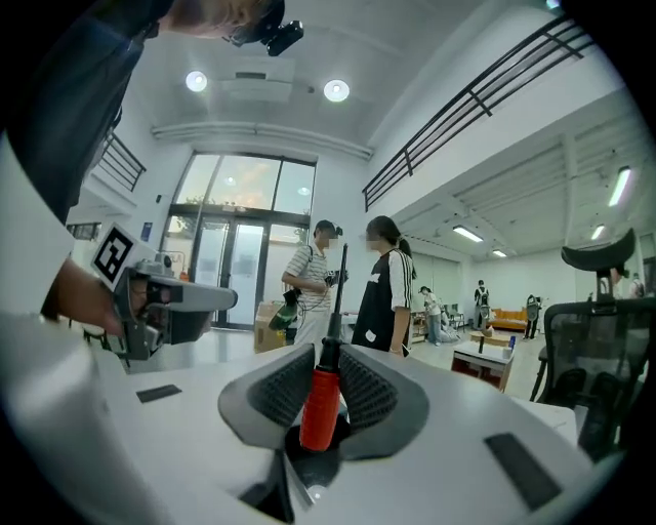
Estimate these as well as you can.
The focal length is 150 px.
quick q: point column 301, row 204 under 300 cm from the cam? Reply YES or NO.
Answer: NO
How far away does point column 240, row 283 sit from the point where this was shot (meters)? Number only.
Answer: 3.241
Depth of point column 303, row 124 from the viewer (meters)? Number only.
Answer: 3.294
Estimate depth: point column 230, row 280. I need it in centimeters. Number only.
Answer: 317.6
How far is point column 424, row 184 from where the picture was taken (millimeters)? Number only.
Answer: 1760
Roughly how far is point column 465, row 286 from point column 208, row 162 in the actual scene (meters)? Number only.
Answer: 9.172
